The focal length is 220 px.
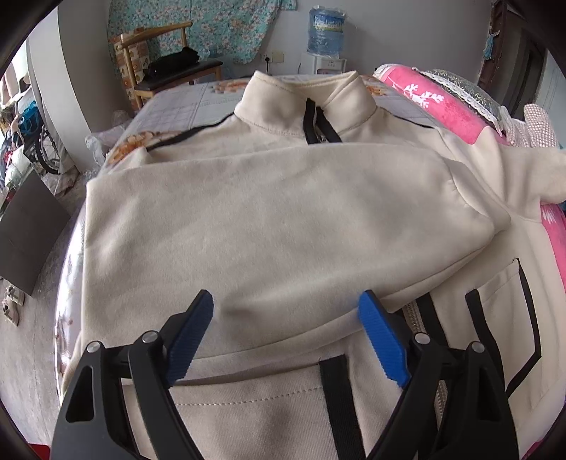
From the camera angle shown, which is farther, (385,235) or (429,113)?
(429,113)

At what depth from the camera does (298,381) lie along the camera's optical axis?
0.097 m

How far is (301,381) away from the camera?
0.319 ft

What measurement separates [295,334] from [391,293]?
6.3cm

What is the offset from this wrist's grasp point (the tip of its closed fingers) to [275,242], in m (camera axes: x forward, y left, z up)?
(0.001, 0.004, 0.032)

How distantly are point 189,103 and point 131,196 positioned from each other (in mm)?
260

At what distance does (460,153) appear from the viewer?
20.9 centimetres

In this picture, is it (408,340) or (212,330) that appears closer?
(408,340)

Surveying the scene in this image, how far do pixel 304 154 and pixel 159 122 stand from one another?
0.831 ft

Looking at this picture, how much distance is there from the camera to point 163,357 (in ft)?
0.199

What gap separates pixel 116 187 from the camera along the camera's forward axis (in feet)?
0.506

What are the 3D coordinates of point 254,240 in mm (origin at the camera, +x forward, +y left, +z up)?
(134, 18, -1)

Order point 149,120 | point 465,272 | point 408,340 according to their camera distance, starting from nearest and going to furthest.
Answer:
point 408,340, point 465,272, point 149,120

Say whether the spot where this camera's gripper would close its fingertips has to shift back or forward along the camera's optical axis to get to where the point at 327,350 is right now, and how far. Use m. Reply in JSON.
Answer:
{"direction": "back", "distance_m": 0.025}

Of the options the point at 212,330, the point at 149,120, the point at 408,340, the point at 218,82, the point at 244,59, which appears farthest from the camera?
the point at 244,59

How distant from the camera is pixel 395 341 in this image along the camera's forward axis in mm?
68

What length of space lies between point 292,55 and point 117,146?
1.621 m

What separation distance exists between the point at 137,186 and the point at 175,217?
60 millimetres

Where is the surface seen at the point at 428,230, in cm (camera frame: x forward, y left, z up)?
(14.2, -11.3, 0.6)

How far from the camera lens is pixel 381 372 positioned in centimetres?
9.8

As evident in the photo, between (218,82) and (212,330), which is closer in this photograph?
(212,330)

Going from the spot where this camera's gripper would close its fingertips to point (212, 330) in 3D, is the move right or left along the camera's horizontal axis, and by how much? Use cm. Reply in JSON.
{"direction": "left", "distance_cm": 3.8}

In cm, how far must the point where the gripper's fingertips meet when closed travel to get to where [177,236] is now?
7.9

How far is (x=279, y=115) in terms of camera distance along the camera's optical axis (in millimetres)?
208

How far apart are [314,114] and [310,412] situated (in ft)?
0.897

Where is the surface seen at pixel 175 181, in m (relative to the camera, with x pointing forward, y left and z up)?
(0.164, 0.092, 0.048)

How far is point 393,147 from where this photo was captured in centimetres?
18.5
